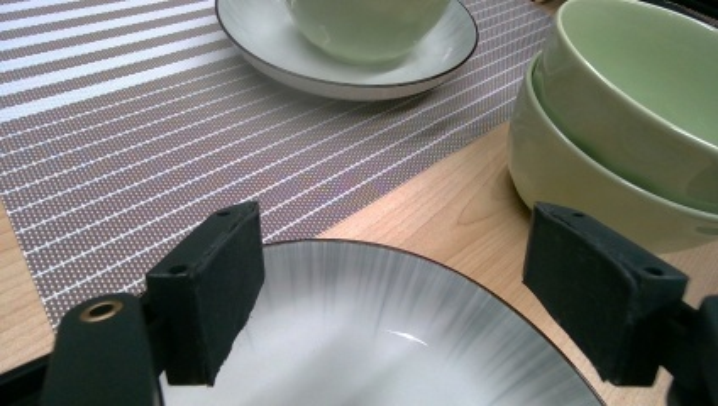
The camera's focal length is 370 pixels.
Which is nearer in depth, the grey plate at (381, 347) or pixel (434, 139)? grey plate at (381, 347)
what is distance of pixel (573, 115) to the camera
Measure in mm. 143
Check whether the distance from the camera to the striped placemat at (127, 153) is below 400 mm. yes
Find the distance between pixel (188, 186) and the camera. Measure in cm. 18.4
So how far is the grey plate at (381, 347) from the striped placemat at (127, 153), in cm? 16.3
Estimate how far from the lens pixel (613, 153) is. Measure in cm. 13.5
